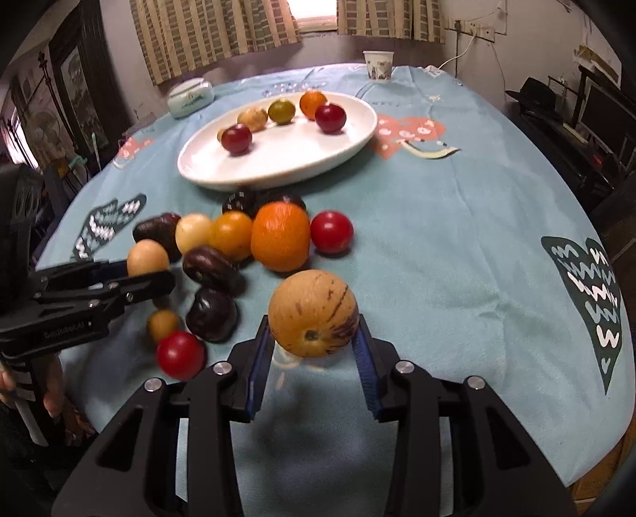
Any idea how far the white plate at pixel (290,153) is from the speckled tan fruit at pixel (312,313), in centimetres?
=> ~22.6 cm.
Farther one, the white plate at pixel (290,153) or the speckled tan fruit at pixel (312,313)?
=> The white plate.
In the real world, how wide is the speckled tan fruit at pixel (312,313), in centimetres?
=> ~3.9 cm.
